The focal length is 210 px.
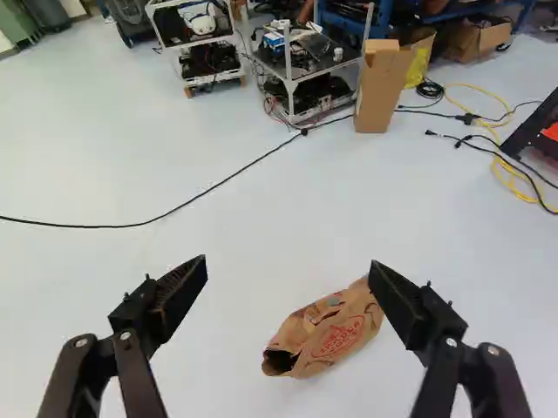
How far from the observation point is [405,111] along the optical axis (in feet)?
4.764

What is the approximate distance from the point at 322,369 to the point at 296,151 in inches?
43.64

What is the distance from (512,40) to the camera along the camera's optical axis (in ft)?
6.115

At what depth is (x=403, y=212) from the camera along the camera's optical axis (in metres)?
1.008

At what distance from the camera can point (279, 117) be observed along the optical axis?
58.90 inches

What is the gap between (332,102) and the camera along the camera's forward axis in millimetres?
1426

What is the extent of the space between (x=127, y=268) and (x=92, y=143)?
1201 millimetres

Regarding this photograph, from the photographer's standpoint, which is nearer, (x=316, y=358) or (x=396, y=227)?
(x=316, y=358)

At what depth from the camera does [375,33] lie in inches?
49.08

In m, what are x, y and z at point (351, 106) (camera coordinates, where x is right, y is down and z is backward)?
(0.480, -0.816, -1.530)

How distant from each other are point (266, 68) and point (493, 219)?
4.858 ft

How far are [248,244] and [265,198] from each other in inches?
10.89

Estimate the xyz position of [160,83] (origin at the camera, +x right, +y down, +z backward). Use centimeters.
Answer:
(-120.9, -128.7, -197.0)

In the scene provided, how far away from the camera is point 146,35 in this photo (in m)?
2.769

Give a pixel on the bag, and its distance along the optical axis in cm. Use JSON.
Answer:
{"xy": [336, 331], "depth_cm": 54.8}

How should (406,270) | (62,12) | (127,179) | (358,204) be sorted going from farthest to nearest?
1. (62,12)
2. (127,179)
3. (358,204)
4. (406,270)

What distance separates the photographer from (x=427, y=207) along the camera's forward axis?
3.327 feet

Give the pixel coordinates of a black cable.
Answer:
(192, 198)

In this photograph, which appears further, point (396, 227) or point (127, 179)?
point (127, 179)
